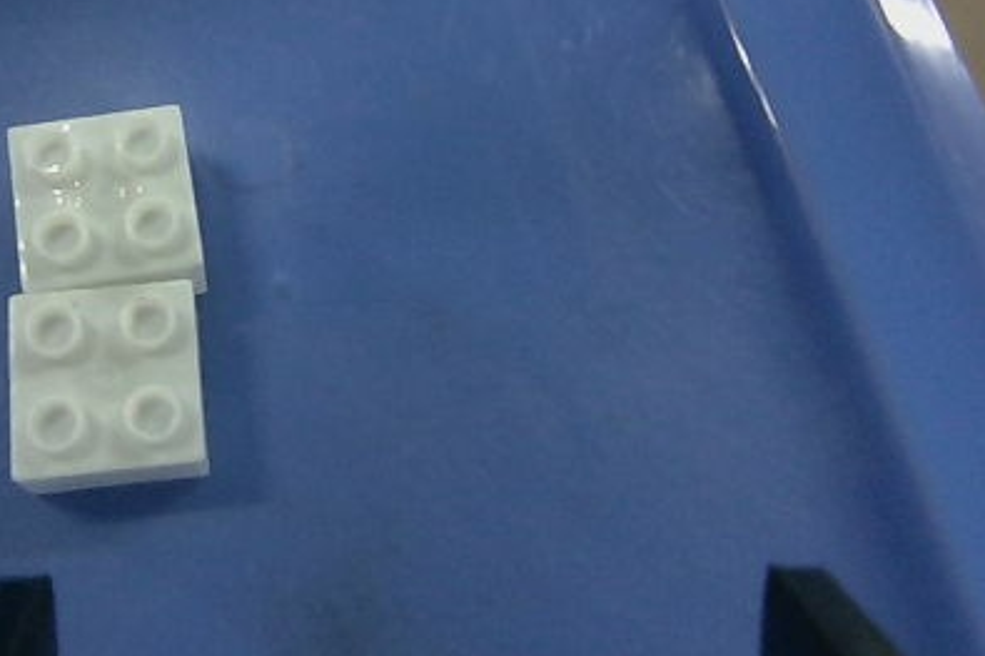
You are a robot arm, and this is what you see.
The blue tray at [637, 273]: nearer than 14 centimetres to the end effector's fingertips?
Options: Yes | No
Yes
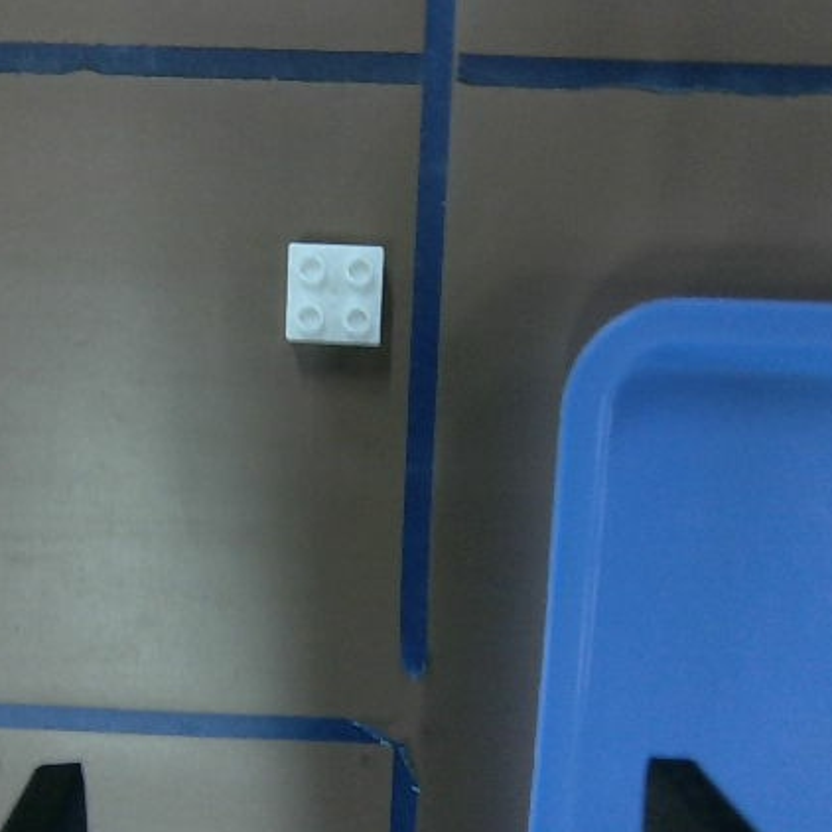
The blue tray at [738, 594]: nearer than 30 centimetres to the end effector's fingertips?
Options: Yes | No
Yes
